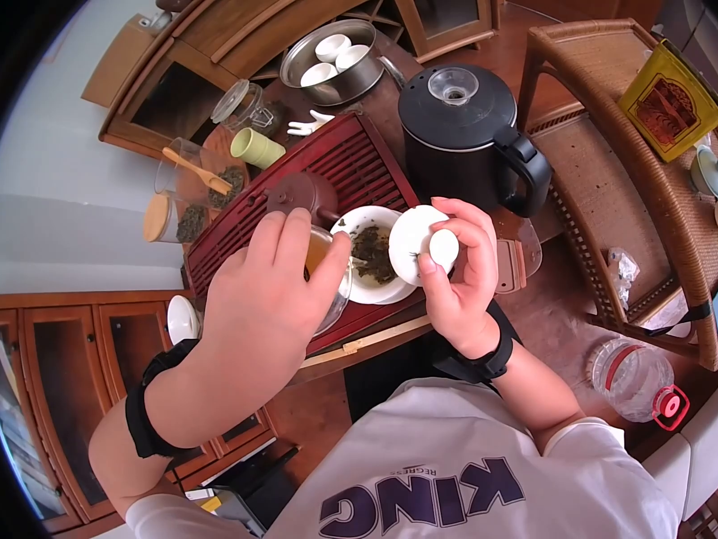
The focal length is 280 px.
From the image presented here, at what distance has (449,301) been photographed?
8.49 inches

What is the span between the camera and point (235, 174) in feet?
1.532

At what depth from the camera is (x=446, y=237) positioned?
0.200 m

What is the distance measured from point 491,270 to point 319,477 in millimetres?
274

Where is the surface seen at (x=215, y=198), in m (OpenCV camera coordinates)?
(-0.283, -0.142, 0.478)

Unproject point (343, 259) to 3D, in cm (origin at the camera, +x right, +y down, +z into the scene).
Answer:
(-1.1, -0.7, 19.9)

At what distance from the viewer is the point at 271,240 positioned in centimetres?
17.4

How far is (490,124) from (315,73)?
316 millimetres

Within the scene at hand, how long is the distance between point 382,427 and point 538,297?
29.69 inches

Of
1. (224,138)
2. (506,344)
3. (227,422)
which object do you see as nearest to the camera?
(227,422)

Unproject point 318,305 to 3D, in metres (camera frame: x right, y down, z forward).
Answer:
(-0.026, 0.023, 0.175)

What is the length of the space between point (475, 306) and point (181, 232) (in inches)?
22.58

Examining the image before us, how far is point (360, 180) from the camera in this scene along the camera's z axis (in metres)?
0.329

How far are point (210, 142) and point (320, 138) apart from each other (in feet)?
1.185

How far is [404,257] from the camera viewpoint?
0.691 feet

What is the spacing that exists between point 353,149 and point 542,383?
14.19 inches

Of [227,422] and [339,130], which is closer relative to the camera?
[227,422]

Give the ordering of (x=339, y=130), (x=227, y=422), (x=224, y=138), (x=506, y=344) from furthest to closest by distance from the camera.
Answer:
(x=224, y=138), (x=339, y=130), (x=506, y=344), (x=227, y=422)

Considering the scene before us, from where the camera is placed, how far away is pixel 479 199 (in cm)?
28.5

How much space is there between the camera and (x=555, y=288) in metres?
0.761

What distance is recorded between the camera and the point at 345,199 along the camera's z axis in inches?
13.23

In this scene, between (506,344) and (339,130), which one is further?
(339,130)
